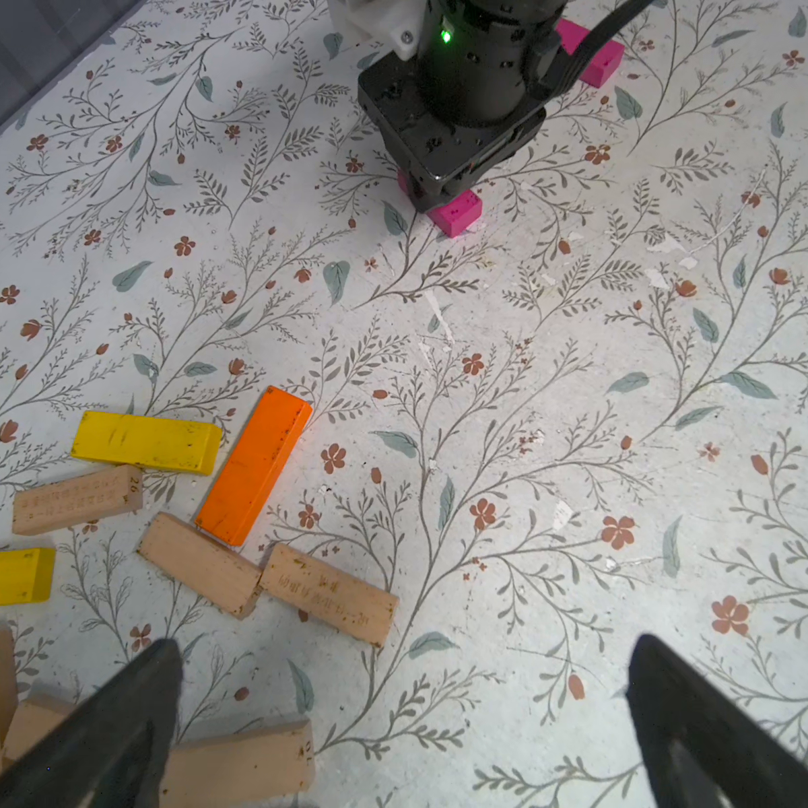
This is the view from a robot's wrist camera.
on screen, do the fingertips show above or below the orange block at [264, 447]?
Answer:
Below
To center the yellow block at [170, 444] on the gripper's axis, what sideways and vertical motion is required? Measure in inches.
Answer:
left 5.6 and down 2.4
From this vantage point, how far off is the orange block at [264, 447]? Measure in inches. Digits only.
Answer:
10.8
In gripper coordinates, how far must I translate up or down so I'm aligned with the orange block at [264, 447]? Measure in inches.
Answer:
down 2.3
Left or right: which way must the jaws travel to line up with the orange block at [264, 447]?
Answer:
left
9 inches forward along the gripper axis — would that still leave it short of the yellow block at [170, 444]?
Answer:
Nope
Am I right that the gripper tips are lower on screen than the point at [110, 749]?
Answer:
Nope
